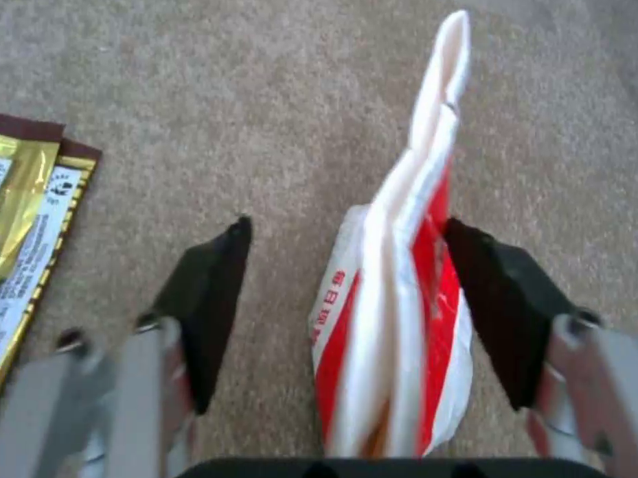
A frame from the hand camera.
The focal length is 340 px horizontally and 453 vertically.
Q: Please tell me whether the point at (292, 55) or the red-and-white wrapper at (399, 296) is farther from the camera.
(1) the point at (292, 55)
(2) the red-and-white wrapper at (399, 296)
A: (1) the point at (292, 55)
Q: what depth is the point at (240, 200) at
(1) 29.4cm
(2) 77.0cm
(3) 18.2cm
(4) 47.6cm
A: (3) 18.2cm
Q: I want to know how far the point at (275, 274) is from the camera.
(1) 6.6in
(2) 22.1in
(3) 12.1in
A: (1) 6.6in
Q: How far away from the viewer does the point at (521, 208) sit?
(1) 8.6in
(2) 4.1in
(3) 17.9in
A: (1) 8.6in
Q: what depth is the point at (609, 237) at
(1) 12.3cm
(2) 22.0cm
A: (2) 22.0cm
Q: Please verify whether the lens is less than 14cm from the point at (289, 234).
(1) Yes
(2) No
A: (2) No
